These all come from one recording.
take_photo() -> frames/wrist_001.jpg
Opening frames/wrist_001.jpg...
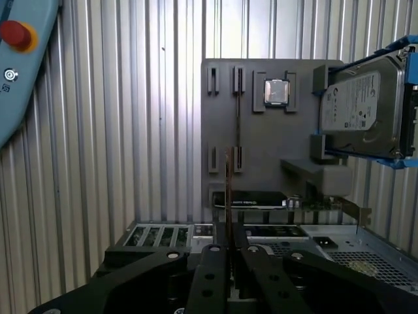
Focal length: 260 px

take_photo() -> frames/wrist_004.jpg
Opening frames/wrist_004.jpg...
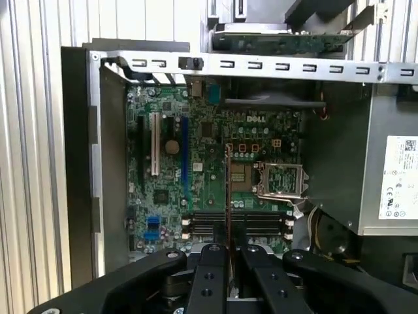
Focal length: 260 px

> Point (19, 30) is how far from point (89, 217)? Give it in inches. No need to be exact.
12in
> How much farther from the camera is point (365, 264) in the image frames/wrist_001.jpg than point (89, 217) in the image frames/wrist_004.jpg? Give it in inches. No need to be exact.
4in
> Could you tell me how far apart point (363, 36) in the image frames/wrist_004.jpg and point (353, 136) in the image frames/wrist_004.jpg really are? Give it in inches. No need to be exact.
8in
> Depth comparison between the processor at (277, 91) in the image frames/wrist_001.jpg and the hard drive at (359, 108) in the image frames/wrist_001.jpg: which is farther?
the processor
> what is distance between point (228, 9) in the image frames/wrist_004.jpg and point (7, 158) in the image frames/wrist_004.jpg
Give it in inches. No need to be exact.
15in
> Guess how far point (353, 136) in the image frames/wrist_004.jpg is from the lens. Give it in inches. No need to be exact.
10in
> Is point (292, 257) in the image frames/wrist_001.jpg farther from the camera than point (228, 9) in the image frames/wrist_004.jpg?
no
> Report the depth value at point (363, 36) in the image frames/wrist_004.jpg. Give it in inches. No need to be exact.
15in
